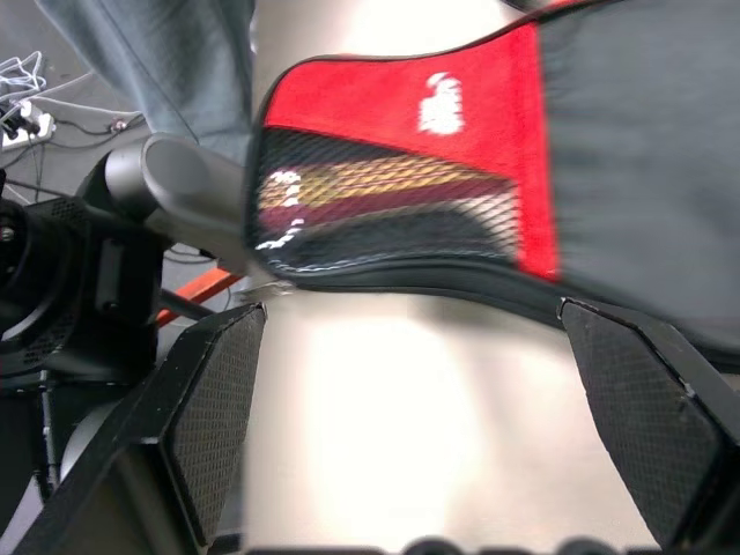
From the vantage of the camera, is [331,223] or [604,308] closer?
[604,308]

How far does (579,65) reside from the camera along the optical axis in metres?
0.198

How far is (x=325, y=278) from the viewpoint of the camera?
190 millimetres

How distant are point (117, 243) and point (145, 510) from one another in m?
0.322

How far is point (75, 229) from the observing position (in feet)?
1.031

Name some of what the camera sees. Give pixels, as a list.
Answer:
- table tennis paddle (382,192)

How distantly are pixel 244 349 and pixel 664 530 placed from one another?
7.7cm

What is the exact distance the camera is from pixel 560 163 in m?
0.184

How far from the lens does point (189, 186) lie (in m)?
0.407

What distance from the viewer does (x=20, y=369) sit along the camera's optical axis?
285 mm

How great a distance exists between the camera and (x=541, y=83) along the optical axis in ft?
0.648

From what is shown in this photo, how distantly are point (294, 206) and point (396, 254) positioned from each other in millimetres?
51

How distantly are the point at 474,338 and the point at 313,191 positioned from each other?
0.093 meters

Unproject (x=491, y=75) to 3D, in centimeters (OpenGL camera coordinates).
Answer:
(5.8, 9.1, -20.6)

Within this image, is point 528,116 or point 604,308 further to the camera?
point 528,116

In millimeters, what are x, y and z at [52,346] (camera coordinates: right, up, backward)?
(-194, -44, -283)

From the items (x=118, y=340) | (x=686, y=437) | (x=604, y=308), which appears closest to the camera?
(x=686, y=437)

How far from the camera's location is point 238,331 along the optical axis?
0.287 ft
